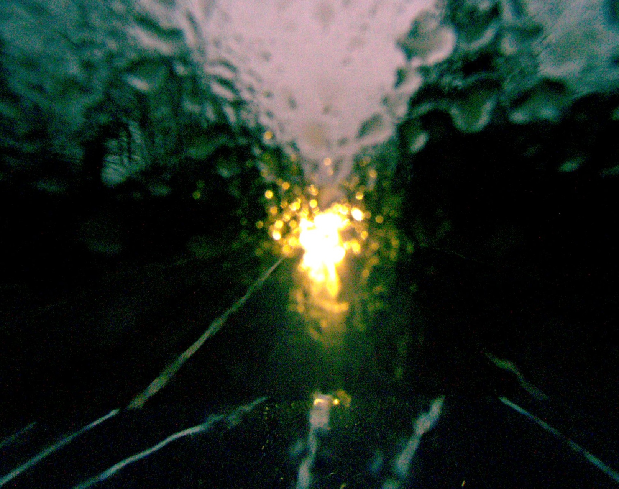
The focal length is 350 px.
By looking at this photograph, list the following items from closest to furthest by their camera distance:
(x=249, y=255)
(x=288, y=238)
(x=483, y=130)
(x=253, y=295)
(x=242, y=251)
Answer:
(x=253, y=295), (x=249, y=255), (x=242, y=251), (x=288, y=238), (x=483, y=130)

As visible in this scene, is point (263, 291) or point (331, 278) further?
point (331, 278)

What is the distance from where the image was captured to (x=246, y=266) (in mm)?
12091

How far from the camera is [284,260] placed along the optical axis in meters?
13.4

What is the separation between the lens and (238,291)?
8302 mm

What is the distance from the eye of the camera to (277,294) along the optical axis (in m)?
7.77

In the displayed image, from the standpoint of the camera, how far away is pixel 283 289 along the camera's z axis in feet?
27.1

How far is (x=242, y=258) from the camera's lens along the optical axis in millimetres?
14621

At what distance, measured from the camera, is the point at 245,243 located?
72.4ft

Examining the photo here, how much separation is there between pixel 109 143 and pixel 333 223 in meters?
23.1

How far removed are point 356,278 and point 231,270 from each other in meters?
4.57

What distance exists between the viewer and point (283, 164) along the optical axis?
76187mm

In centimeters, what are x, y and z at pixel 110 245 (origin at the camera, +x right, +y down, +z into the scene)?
(-838, 3, 1512)

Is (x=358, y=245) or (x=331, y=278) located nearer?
(x=331, y=278)

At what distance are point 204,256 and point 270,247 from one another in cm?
399

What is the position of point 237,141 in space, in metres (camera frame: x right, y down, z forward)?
(-7.25, -10.38, 35.00)

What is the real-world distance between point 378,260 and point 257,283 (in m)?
5.00

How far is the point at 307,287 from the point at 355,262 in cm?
389

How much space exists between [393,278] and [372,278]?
539 millimetres

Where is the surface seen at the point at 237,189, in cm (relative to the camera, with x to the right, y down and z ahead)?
(-782, -605, 3815)

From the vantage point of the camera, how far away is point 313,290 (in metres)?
7.75

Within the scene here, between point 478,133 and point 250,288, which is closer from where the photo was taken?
point 250,288

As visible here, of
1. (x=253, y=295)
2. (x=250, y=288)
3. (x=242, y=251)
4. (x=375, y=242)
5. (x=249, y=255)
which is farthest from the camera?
(x=375, y=242)
